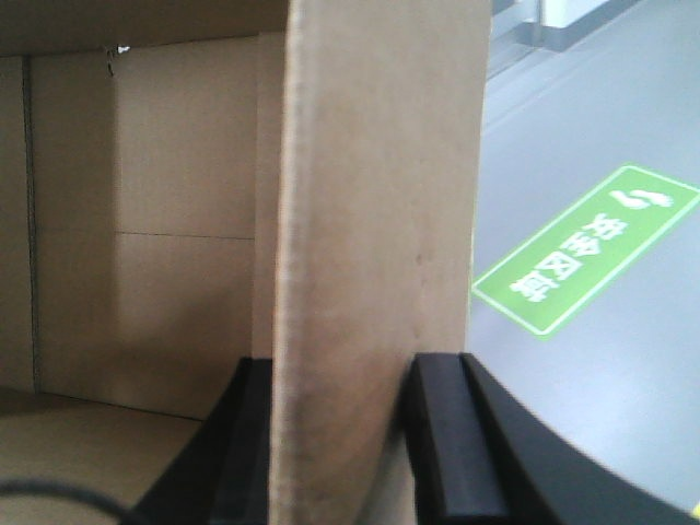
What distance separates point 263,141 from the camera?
0.345 meters

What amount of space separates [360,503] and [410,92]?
81mm

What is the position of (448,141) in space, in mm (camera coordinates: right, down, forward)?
(28, -29, 154)

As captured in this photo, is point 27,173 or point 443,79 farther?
point 27,173

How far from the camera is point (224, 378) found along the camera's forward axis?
36.4cm

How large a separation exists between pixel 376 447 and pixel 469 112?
12.2 centimetres

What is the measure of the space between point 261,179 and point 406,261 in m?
0.245

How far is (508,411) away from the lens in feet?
0.285

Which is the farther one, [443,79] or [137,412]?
[137,412]

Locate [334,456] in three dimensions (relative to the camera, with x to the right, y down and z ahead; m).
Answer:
(-0.002, 0.032, 0.082)

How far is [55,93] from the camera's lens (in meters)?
0.394

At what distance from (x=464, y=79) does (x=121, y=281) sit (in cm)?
30.6

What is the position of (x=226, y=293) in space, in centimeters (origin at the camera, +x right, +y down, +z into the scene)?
(-8.1, 3.4, 36.1)

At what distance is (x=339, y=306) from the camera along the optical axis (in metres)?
0.082

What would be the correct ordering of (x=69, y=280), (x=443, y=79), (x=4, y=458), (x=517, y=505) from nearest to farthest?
(x=517, y=505) < (x=443, y=79) < (x=4, y=458) < (x=69, y=280)

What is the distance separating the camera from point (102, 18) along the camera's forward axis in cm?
31.8

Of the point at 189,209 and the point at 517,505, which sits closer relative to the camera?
the point at 517,505

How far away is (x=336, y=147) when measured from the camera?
0.081m

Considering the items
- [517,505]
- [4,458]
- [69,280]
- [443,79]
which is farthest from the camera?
[69,280]

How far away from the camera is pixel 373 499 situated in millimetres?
100

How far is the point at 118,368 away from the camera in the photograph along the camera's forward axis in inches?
15.45

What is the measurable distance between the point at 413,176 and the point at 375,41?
0.114 feet

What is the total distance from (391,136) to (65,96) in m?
0.367
